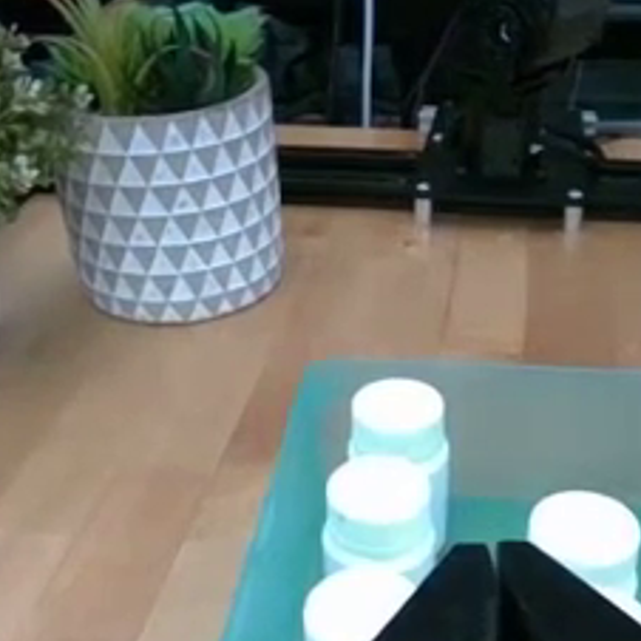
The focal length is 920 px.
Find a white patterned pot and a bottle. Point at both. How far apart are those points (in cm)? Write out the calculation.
White patterned pot: at (174, 199), depth ≈ 50.9 cm
Bottle: at (375, 531), depth ≈ 31.2 cm
Offset across the image ≈ 19.7 cm
Depth offset = 50.9 − 31.2 = 19.7 cm
Total distance = √(offset across the image² + depth offset²) = √(19.7² + 19.7²) = 27.9 cm
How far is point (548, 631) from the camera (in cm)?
8.0
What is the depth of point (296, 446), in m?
0.361
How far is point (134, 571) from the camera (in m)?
0.388
